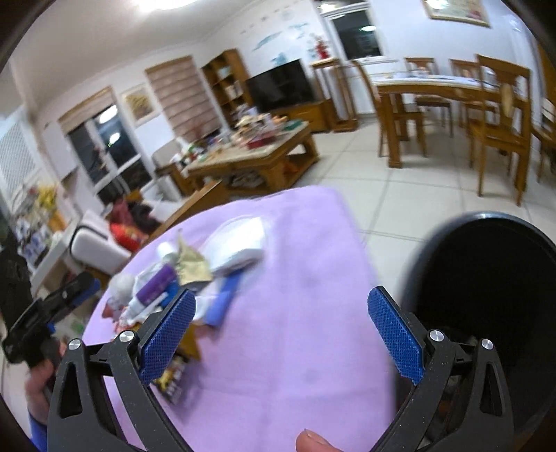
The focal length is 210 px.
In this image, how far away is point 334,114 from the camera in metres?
2.870

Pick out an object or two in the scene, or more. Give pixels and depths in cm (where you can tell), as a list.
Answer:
- white flat pack [240, 243]: 33.7 cm
- black bin [487, 278]
- blue strip [222, 303]: 26.2 cm
- purple tube [155, 287]: 23.3 cm

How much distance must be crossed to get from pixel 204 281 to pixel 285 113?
134.82 inches

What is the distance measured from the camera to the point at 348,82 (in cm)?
258.6

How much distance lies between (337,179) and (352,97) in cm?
196.2

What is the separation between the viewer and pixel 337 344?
0.566 ft

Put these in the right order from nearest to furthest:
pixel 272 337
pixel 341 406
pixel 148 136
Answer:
1. pixel 341 406
2. pixel 272 337
3. pixel 148 136

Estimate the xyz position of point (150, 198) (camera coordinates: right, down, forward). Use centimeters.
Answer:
(-215.8, -57.8, 314.3)

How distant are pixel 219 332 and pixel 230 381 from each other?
6.9 centimetres

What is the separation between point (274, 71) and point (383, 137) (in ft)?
7.109

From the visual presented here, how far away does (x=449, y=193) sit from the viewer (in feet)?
3.995

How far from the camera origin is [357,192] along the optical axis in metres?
1.618

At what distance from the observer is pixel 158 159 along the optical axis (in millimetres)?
3066

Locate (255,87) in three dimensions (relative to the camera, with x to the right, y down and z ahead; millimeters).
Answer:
(-406, -2545, 3174)

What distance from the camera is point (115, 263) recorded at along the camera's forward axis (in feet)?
2.766

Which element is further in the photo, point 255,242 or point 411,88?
point 411,88

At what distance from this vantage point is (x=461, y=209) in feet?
3.524

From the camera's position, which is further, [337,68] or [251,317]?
[337,68]
